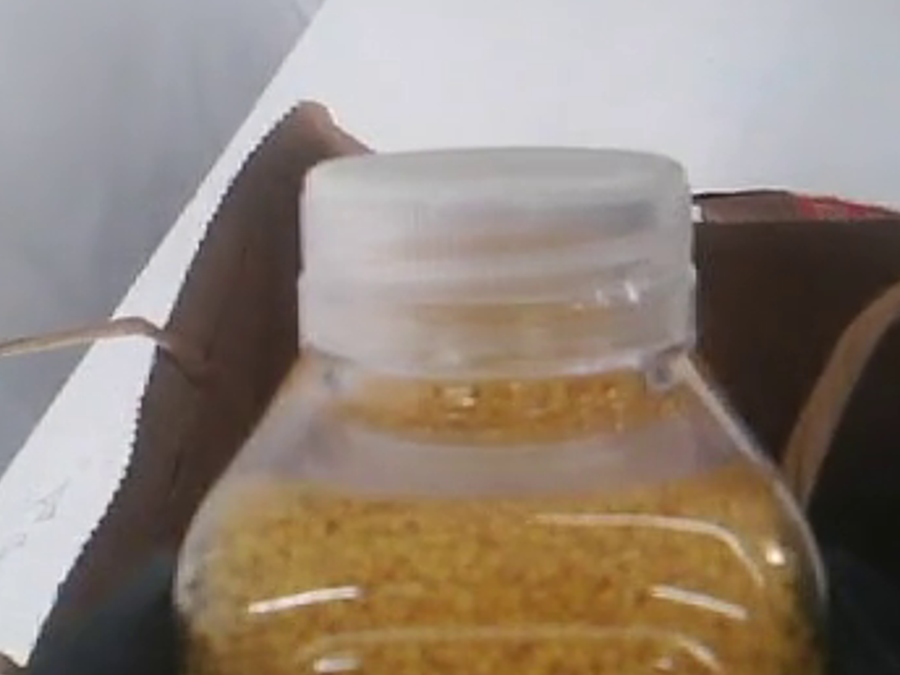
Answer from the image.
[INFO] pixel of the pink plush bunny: No pink plush bunny in view
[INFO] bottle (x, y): [501, 613]
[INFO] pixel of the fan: No fan visible
